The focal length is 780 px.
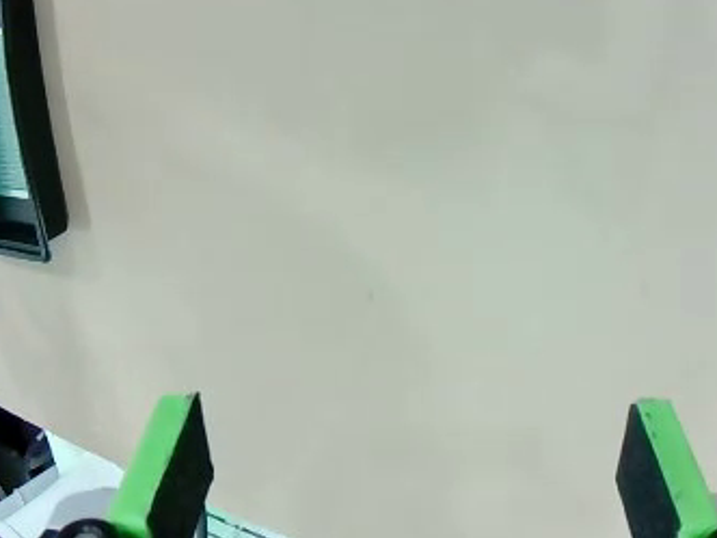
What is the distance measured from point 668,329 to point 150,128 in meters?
0.288

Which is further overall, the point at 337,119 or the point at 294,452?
the point at 294,452

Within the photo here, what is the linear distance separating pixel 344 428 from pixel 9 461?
2302 millimetres

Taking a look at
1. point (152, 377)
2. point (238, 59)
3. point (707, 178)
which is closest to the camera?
point (707, 178)

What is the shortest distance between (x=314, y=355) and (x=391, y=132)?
133 mm

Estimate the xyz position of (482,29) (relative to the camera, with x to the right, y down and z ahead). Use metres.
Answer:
(0.048, -0.093, 0.289)

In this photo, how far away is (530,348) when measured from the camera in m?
0.329

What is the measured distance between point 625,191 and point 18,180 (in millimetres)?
415

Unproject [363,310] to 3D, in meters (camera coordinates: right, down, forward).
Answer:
(0.002, 0.020, 0.374)

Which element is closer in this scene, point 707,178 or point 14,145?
point 707,178

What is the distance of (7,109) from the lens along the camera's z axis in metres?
0.492

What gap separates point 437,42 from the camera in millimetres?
301

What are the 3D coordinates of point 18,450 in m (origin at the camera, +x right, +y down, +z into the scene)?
(-1.107, 0.604, 2.319)

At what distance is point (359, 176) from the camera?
1.138 ft

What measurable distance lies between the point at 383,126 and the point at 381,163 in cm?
1.7

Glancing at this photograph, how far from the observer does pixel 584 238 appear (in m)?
0.297

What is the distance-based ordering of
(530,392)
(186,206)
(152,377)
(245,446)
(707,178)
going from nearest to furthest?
(707,178)
(530,392)
(186,206)
(245,446)
(152,377)

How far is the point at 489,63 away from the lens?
0.292 m

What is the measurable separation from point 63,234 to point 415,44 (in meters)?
0.303

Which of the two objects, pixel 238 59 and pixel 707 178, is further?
pixel 238 59

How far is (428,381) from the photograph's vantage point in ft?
1.205

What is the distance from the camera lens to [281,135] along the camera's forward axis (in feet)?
1.192

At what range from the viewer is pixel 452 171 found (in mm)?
320
